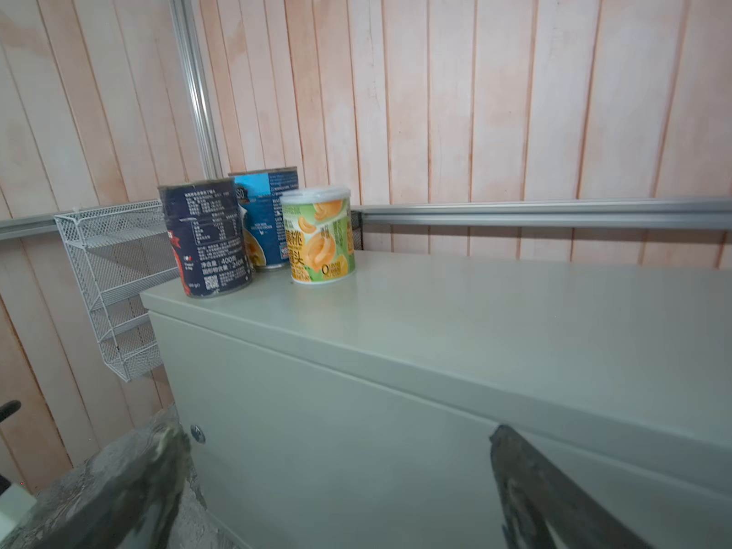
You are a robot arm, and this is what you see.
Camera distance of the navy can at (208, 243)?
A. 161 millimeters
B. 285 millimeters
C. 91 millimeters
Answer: B
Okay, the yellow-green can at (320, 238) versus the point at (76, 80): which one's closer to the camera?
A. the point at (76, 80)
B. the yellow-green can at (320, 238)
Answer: B
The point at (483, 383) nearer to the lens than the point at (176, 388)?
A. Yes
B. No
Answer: A
